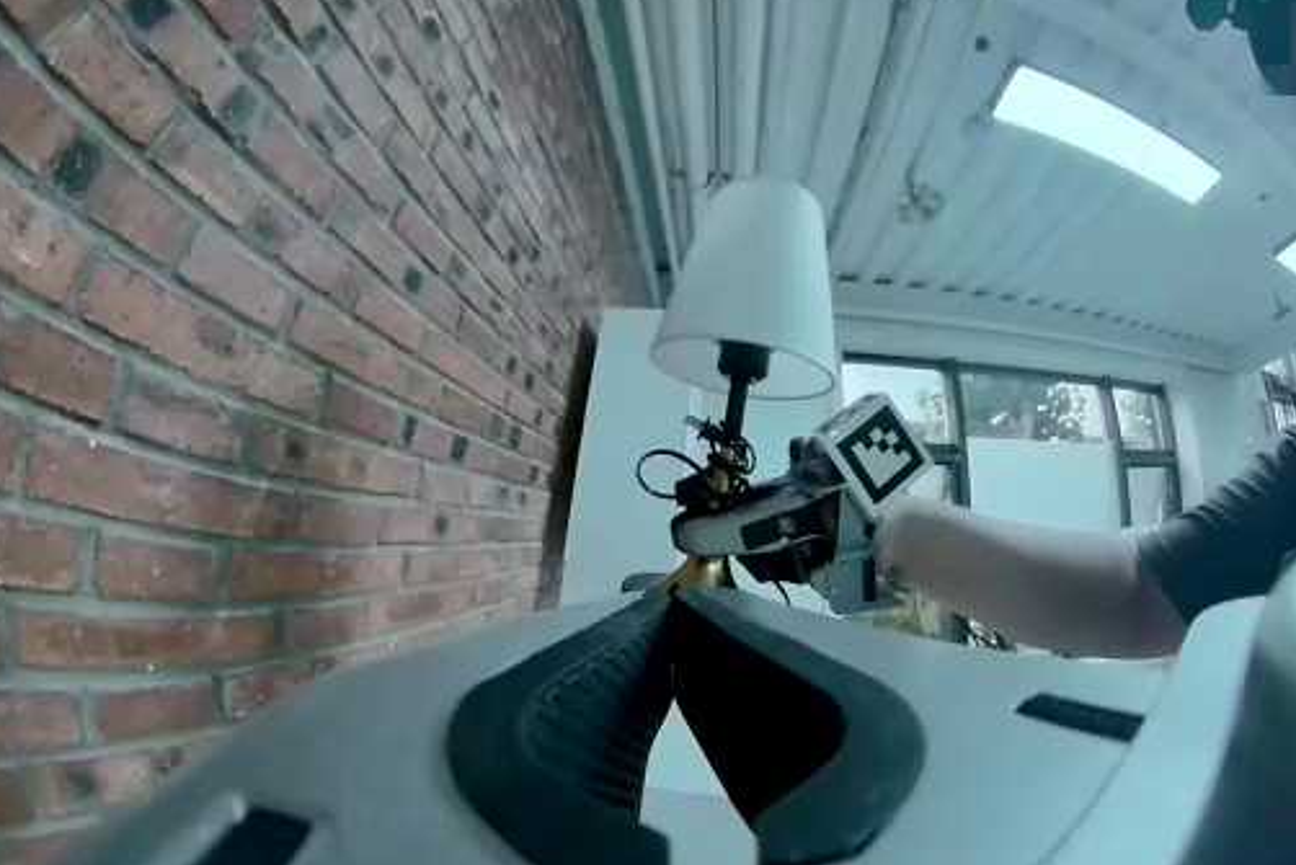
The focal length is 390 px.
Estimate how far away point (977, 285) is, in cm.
212.4
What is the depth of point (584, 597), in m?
0.814
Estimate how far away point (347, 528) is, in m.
0.355
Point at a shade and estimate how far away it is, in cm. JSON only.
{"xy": [757, 269], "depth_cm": 27.5}
